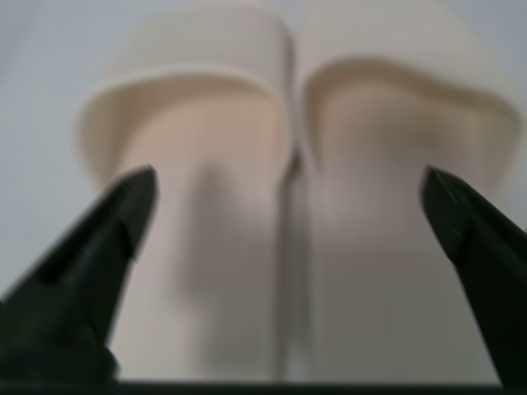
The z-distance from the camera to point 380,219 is 19 cm.
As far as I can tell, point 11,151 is 24 cm from the camera.
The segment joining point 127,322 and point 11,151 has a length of 15 cm.
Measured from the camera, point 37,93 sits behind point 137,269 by 8 cm.
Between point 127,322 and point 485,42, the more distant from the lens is point 485,42.
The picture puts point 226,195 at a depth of 19 cm.
